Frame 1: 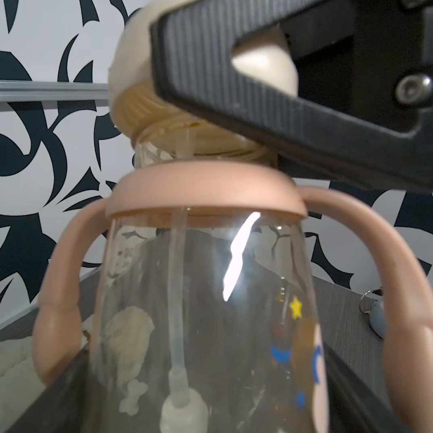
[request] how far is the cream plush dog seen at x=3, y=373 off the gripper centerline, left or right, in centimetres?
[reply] 23.7 cm left
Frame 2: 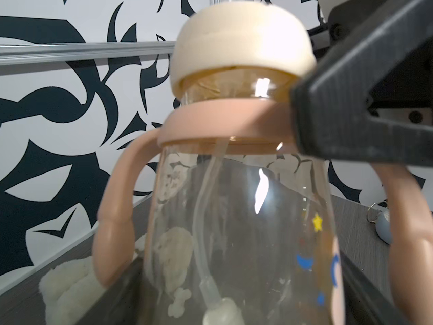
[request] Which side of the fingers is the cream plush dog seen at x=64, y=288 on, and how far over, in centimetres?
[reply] 24.8 cm left
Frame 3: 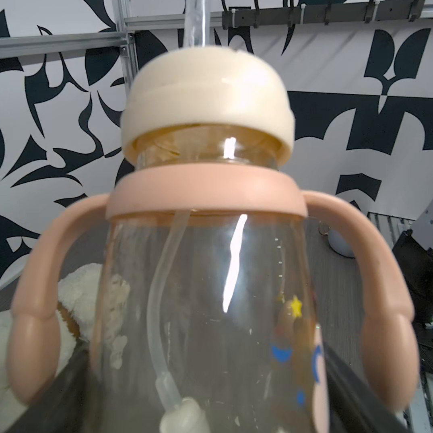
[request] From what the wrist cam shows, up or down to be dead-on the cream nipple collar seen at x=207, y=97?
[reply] Up
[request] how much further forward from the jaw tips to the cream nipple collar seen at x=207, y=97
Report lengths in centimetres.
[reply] ~0.9 cm
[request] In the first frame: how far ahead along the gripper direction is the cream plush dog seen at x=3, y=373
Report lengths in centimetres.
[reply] ~14.0 cm
